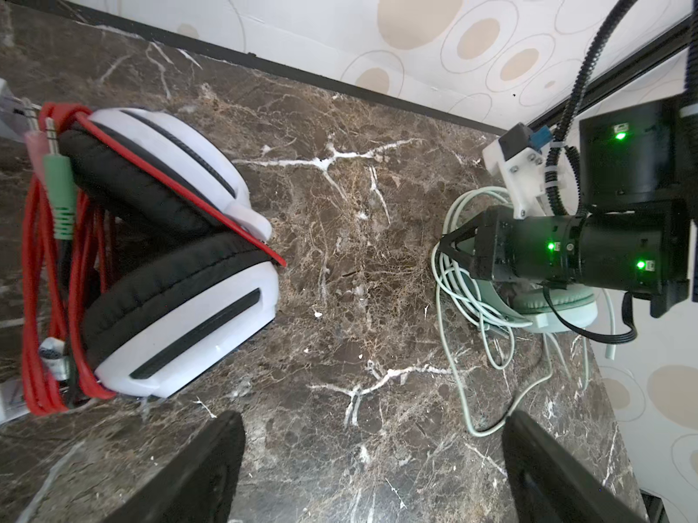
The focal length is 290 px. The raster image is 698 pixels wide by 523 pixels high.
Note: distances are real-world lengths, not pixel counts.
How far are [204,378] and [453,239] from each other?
275 mm

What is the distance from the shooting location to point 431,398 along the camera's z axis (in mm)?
308

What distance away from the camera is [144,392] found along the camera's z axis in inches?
5.78

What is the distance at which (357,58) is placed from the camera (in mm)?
373

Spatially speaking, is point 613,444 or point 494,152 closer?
point 494,152

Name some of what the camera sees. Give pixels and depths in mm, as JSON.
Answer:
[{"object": "white headphones", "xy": [175, 253], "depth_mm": 140}, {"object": "mint green headphones", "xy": [576, 307], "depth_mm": 282}]

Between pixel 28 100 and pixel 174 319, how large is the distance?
19.8 centimetres

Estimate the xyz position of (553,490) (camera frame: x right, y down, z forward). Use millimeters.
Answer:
(48, 50, 65)

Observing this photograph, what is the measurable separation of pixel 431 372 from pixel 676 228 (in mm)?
232

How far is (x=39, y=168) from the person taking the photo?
0.463ft

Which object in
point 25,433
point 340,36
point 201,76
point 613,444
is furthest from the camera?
point 613,444

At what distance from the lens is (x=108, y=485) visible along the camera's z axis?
0.181 m

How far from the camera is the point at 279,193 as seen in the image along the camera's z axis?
11.17 inches

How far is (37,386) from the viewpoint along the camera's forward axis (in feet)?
0.459

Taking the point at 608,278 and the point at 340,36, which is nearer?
the point at 608,278

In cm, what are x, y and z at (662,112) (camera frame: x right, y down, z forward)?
(19.2, -8.5, 16.4)

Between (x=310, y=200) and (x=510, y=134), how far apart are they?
8.25 inches

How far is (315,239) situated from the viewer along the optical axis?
290 mm
